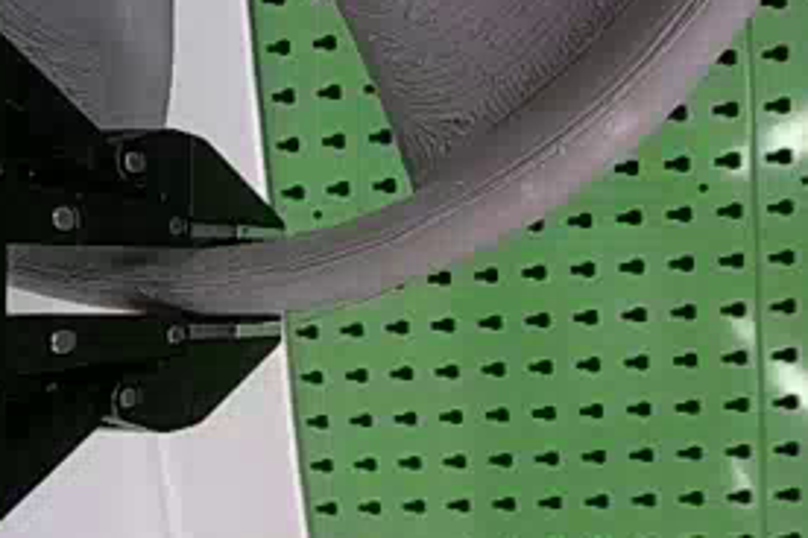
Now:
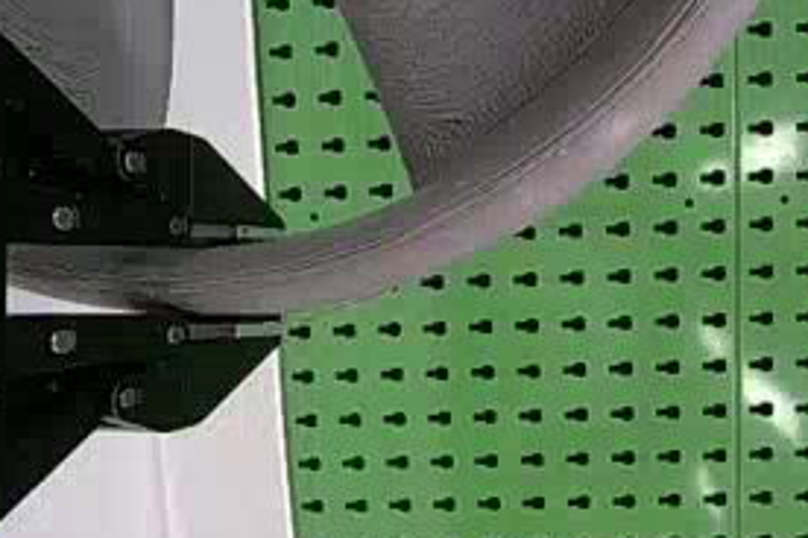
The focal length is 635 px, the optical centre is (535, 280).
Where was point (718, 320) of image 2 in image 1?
[738, 309]
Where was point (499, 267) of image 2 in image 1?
[506, 261]
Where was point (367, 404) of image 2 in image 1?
[377, 404]
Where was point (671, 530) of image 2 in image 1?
[695, 530]
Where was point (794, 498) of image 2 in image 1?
out of view
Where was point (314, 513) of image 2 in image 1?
[328, 515]
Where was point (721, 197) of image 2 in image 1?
[737, 180]
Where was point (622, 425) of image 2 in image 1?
[640, 421]
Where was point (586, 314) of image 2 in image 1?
[600, 307]
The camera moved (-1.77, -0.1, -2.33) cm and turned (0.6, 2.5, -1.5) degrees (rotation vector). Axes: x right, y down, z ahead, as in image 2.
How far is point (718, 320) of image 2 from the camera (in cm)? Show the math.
Same point in image 1: (738, 309)
Lens distortion: small
Without the rotation = (738, 309) rotated by (-0.6, -2.5, 1.5) degrees = (707, 320)
Parallax in x = 707 - 718 = -11 px
Pixels from centre = 707 - 535 = 172 px
Depth = (focal length · move right - pixels from centre · move ahead) / parallax = (635 · (-1.77) - 172 · (-2.33)) / (-11) = (-1123.95 - (-400.76)) / (-11) = -723.19 / (-11) = 65.7 cm
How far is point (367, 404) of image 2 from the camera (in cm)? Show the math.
Same point in image 1: (377, 404)
Lens distortion: small
Without the rotation = (377, 404) rotated by (-0.6, -2.5, 1.5) degrees = (344, 408)
Parallax in x = 344 - 367 = -23 px
Pixels from centre = 344 - 535 = -191 px
Depth = (focal length · move right - pixels from centre · move ahead) / parallax = (635 · (-1.77) - (-191) · (-2.33)) / (-23) = (-1123.95 - 445.03) / (-23) = -1568.98 / (-23) = 68.2 cm
